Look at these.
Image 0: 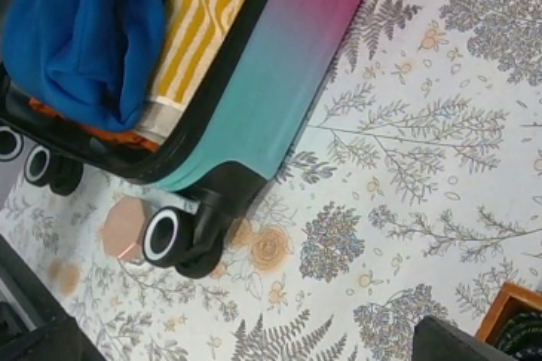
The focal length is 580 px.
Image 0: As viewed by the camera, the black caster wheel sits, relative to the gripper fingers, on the left.
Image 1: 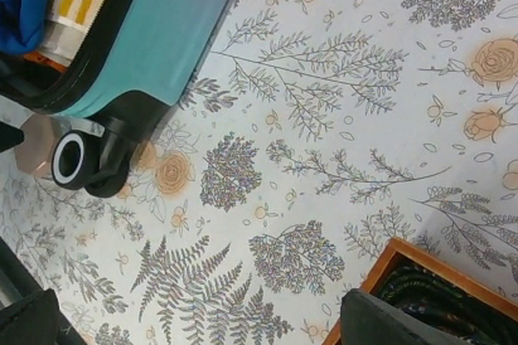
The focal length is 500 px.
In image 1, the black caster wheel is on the left.
